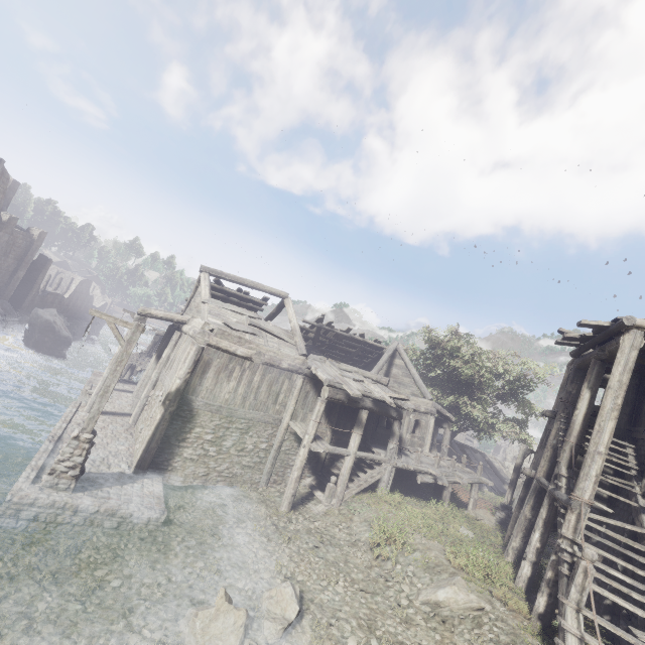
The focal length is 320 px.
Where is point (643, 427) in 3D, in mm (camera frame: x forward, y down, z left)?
(11320, 3697, -11267)

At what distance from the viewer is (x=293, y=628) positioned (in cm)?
726

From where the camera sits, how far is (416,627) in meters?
7.96

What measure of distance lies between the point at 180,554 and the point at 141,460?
13.4ft

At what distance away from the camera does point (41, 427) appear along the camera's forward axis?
47.3ft

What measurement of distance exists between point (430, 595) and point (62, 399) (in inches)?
827

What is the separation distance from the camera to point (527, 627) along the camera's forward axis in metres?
7.88

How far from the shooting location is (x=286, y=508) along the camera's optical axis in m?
12.4

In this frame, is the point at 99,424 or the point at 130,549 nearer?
the point at 130,549

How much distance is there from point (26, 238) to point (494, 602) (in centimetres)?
4964

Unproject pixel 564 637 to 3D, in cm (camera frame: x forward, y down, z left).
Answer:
(665, 649, -500)

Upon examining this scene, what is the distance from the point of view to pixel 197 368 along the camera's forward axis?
42.2ft

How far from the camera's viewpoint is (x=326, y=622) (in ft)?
24.9

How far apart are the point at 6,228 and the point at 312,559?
4228 centimetres

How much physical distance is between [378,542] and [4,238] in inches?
1718

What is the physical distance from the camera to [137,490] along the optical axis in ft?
35.2

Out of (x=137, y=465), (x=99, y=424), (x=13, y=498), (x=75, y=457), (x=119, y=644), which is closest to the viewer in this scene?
(x=119, y=644)

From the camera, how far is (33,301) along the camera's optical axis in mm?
43000

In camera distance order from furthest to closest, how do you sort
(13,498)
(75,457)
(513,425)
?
(513,425) > (75,457) > (13,498)

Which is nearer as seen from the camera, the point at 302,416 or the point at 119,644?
the point at 119,644

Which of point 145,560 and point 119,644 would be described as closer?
point 119,644

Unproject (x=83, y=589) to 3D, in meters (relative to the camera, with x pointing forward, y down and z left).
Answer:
(6.98, 5.77, 5.18)

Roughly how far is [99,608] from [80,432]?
15.4 ft
